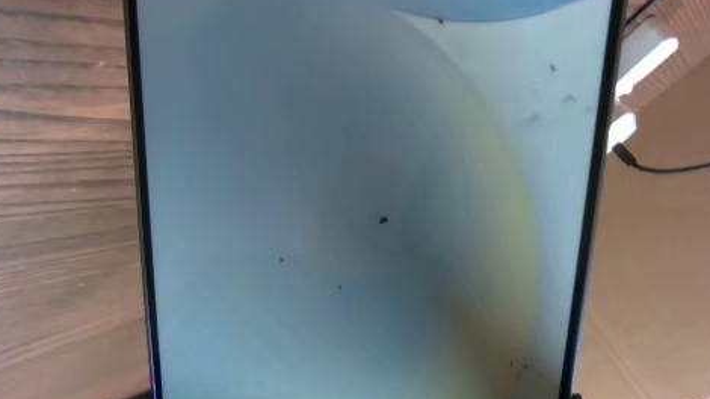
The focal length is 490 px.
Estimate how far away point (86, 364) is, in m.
0.32
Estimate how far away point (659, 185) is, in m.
0.74
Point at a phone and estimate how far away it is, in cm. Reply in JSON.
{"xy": [373, 115], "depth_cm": 7.5}
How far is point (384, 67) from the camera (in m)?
0.07
